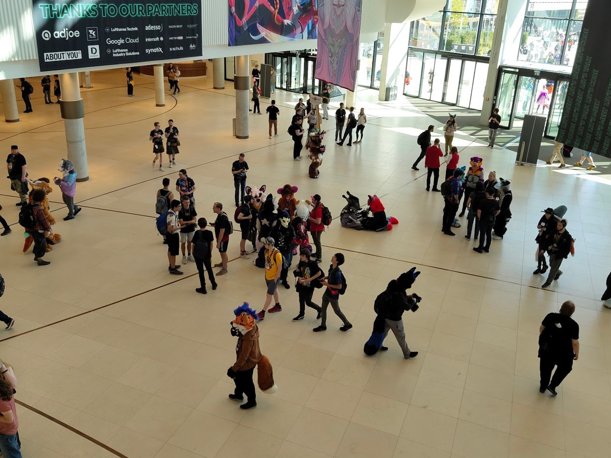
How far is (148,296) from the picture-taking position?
31.0ft

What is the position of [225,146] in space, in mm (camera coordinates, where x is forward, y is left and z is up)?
(18722, 2805, 2894)

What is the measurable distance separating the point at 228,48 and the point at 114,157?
5.02 metres

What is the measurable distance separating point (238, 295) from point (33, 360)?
11.0ft

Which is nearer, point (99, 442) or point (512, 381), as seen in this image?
point (99, 442)

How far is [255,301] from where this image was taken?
369 inches

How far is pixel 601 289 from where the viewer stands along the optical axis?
1037cm

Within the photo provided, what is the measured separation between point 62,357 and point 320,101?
553 inches

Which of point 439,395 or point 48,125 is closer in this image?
point 439,395

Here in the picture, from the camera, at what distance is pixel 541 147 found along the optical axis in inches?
847

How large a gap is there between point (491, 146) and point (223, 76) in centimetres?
1565

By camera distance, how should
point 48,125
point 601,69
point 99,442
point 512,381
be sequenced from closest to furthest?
point 601,69, point 99,442, point 512,381, point 48,125

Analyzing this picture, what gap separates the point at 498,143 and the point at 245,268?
14.7 metres

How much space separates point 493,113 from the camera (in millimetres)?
19641

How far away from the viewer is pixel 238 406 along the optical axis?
23.0ft

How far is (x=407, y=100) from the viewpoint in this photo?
1149 inches

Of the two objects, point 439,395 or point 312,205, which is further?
point 312,205

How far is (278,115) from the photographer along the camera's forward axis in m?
23.7

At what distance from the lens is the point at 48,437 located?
252 inches

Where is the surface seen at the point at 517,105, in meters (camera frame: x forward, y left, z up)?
(23.64, -9.34, 5.44)

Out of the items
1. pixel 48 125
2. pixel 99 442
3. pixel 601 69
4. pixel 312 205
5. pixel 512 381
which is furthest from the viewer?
pixel 48 125

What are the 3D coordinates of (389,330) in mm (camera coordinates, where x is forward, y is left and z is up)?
(8461, -1306, -1585)

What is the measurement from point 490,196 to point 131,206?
8458 millimetres
